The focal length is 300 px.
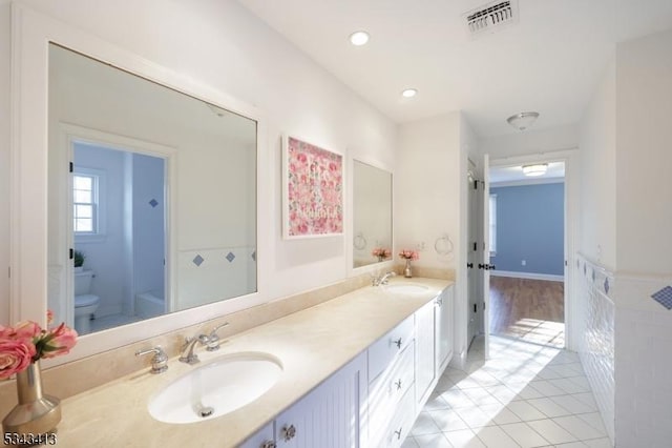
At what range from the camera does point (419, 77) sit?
2.08 meters

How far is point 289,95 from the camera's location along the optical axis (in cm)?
169

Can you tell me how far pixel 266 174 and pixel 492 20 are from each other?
1.39 meters

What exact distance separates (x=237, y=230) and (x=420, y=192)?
1.96m

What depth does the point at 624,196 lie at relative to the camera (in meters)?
1.68

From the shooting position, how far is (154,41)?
3.57 ft

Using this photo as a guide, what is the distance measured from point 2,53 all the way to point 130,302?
80 centimetres

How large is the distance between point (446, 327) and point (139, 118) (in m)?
2.52

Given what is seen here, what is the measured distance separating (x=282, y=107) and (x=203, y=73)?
0.48m

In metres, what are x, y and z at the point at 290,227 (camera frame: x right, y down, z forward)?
(-0.26, 0.02, 1.67)

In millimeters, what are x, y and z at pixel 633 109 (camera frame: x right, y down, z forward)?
(1675, -641, 1665)

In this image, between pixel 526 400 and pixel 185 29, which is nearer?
pixel 185 29

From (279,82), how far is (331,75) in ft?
1.81

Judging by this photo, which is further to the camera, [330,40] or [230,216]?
[330,40]

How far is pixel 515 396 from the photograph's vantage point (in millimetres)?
2246

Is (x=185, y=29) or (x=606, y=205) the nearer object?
(x=185, y=29)

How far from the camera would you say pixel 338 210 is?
6.92 feet

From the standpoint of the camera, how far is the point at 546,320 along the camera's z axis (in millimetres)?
3977

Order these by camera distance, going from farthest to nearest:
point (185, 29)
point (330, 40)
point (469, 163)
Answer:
point (469, 163) > point (330, 40) > point (185, 29)

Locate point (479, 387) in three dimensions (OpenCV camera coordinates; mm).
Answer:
(1155, 1316, 2385)

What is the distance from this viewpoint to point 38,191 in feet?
2.74

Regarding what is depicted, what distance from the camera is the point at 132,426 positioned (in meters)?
0.74

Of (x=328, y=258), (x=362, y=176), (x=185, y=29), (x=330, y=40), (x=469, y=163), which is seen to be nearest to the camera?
(x=185, y=29)
